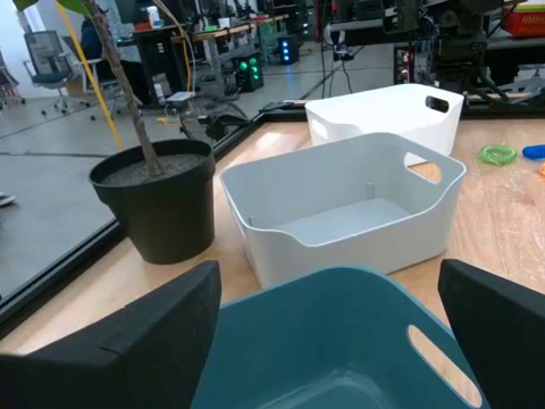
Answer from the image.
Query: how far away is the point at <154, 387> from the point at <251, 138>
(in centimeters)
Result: 65.9 centimeters
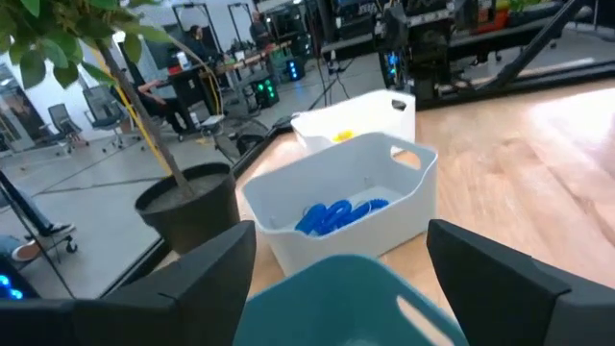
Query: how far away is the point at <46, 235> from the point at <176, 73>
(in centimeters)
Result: 272.1 centimeters
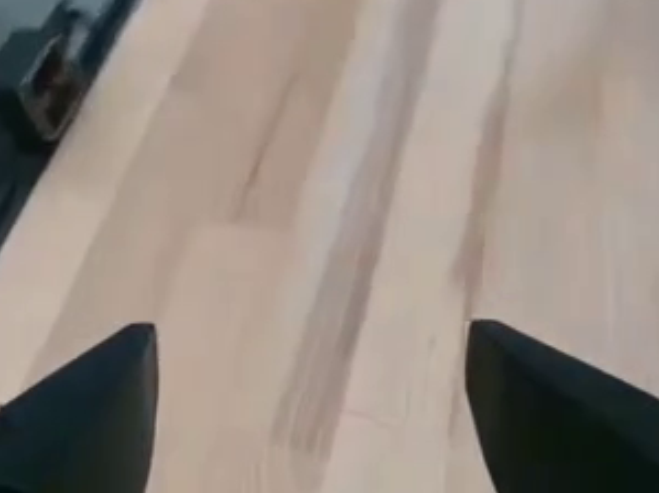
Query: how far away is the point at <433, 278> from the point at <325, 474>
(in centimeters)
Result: 10.4 centimeters
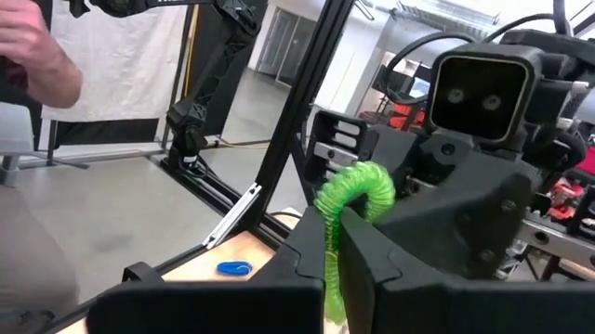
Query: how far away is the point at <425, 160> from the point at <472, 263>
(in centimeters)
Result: 6.2 centimeters
